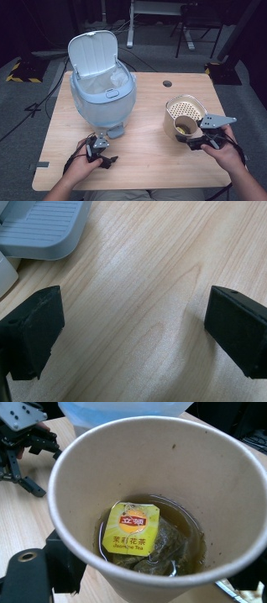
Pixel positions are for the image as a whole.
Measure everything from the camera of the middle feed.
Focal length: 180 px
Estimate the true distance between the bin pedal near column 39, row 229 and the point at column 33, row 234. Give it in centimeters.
0.4 cm

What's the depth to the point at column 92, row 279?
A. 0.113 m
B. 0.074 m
A

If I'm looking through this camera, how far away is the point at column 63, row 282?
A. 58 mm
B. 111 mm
B

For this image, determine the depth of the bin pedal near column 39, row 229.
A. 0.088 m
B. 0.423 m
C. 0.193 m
A

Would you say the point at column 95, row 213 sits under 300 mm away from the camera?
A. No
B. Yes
B

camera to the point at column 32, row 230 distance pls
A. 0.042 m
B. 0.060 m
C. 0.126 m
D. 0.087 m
D

